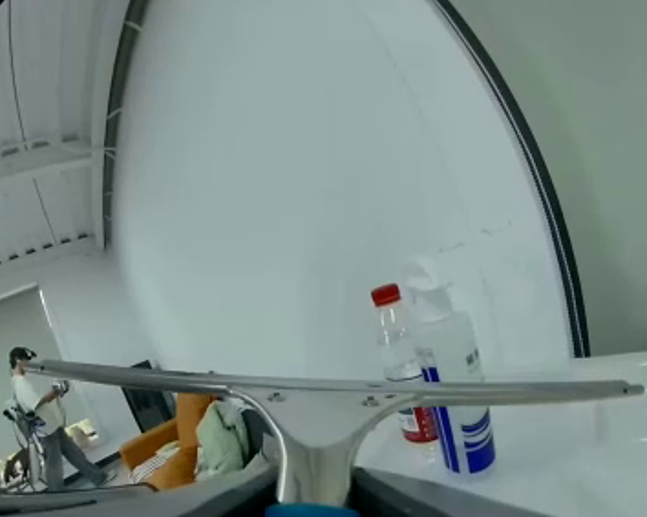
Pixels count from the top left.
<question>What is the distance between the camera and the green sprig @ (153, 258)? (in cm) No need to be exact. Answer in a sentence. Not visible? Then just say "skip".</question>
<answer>skip</answer>
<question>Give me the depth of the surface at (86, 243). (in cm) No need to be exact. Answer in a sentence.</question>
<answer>It's roughly 312 centimeters from the lens.</answer>
